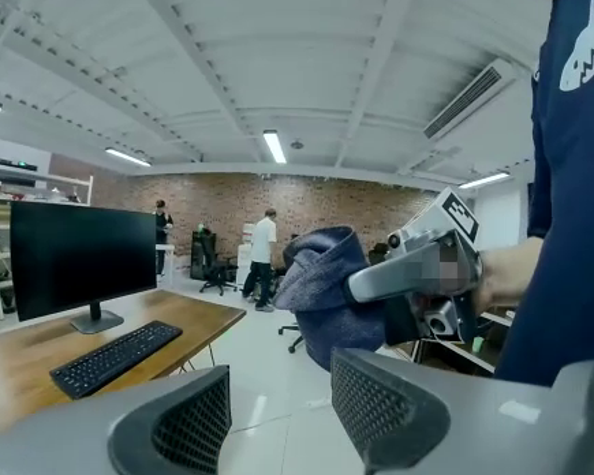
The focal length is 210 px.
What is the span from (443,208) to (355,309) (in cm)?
13.9

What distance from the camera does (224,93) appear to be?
2322 mm

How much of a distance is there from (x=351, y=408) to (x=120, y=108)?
3.804 meters

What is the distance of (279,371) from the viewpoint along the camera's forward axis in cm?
152.8

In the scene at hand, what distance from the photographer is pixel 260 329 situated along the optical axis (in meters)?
2.308

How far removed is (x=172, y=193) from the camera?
464.6 centimetres

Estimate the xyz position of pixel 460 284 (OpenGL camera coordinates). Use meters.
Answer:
(0.134, -0.035, -0.143)

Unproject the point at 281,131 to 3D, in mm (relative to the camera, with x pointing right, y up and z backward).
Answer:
(-241, 1873, -3453)

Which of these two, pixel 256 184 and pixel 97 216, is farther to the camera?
pixel 256 184

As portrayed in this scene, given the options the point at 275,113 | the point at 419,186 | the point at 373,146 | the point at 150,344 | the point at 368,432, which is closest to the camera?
the point at 368,432

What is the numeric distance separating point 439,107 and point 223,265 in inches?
161.20

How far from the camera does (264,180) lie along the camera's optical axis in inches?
184.19

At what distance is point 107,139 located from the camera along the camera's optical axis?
3.102 m

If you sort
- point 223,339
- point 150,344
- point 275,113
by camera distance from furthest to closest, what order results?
1. point 275,113
2. point 223,339
3. point 150,344

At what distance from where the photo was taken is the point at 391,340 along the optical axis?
0.537 ft

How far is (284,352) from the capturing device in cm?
185.2

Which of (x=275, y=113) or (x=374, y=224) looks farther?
(x=374, y=224)

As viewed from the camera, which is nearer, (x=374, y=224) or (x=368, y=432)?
(x=368, y=432)

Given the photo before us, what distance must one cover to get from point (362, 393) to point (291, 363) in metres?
1.928

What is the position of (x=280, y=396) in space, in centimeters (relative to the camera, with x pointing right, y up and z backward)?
(-9.9, -114.4, -123.3)

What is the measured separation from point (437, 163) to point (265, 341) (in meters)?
4.226

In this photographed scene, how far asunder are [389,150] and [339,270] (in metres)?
4.262

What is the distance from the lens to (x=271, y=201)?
463.0cm
